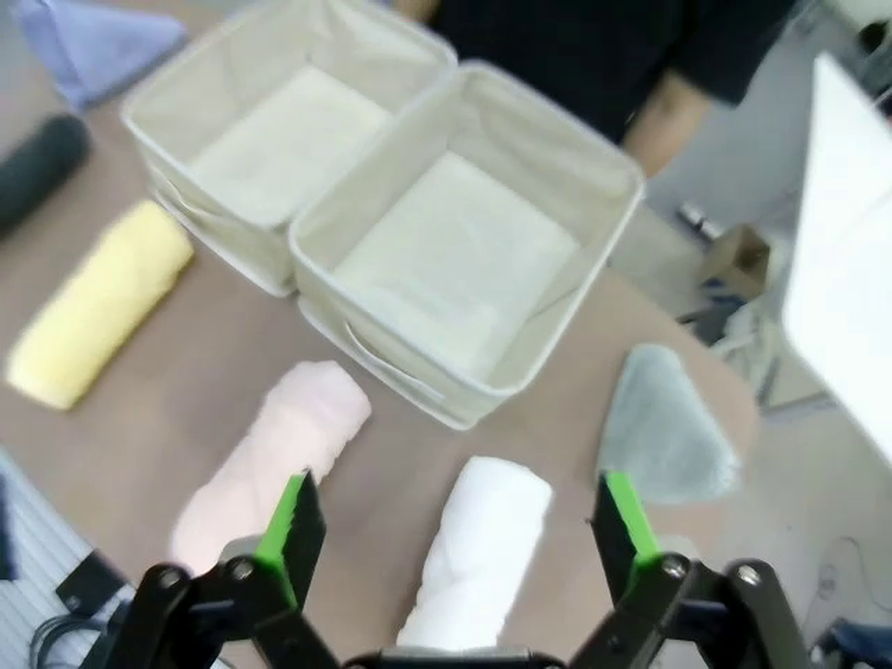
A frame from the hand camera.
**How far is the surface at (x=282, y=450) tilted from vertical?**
86 deg.

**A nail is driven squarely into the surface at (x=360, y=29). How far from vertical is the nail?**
82 deg.

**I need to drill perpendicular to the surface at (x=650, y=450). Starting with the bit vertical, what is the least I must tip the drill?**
83 deg.

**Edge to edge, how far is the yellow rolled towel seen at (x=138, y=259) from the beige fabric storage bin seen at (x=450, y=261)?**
11.7 centimetres.

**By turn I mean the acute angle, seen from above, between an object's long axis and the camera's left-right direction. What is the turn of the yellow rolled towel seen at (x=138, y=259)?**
55 deg.

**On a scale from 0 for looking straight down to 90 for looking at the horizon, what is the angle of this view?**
22 deg.

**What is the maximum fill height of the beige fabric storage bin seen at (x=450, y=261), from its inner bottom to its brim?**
13.9 centimetres.

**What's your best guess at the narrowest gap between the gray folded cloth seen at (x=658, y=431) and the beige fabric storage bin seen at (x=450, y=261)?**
11.0 centimetres.

